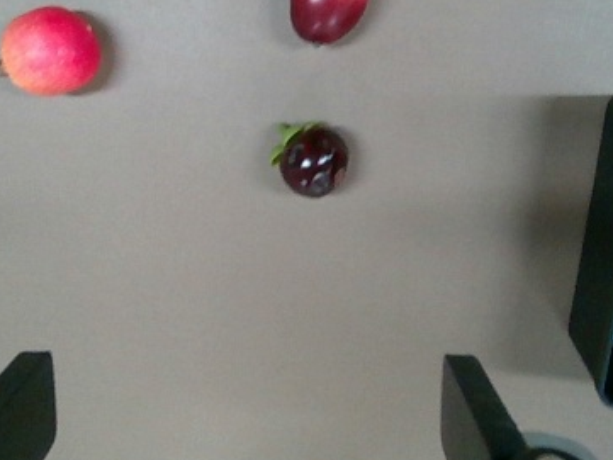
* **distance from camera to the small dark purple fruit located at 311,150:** 536 millimeters.
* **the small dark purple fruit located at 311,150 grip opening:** 63 millimeters.
